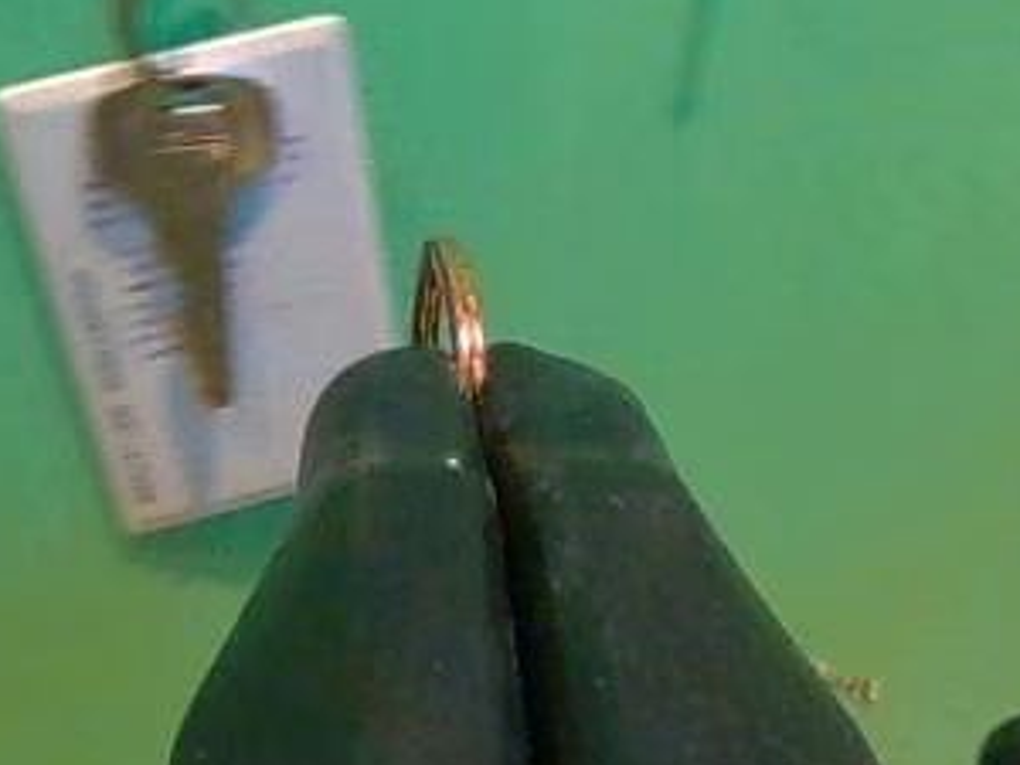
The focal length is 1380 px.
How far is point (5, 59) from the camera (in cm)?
19.2
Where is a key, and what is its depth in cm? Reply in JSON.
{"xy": [185, 144], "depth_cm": 20.1}
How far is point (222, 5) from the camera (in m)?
0.202
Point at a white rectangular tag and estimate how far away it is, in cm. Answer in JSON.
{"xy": [304, 263], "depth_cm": 21.8}
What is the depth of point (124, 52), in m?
0.198
